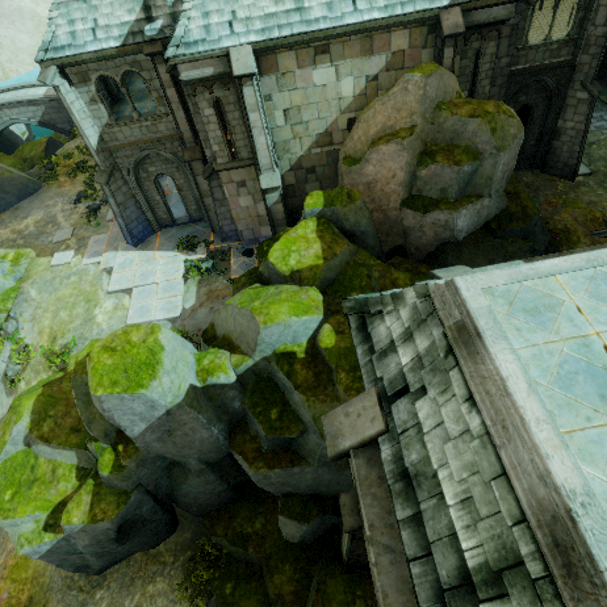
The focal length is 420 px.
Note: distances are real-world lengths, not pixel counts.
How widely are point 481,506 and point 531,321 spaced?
2158mm

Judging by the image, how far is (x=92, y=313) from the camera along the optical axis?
18849mm

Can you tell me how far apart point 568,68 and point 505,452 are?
20158 mm

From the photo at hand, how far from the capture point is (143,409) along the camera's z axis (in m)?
10.5

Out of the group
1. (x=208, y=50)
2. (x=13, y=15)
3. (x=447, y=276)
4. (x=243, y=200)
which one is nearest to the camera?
(x=447, y=276)

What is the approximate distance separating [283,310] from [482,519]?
790 centimetres

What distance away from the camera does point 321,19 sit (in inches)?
520

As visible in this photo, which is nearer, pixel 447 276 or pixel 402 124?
pixel 447 276

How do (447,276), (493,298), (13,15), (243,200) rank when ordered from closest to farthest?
(493,298) → (447,276) → (243,200) → (13,15)

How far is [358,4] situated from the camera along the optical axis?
13.1m

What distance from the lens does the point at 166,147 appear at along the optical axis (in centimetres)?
1826

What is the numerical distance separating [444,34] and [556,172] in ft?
37.3

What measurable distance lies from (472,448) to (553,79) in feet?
65.0

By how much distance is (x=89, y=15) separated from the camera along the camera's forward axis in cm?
1477

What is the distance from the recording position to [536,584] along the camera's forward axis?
3735mm

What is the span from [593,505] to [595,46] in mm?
19951

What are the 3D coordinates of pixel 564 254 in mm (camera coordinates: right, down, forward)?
(4989, -945, 7841)

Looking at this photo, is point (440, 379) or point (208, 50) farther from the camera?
point (208, 50)

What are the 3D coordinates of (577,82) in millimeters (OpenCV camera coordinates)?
(11885, -9592, 17577)

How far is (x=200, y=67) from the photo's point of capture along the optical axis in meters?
13.9

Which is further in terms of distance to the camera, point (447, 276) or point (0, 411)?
point (0, 411)

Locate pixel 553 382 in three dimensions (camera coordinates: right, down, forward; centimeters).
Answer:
(266, 84, 440)

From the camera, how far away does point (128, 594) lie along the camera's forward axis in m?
14.8
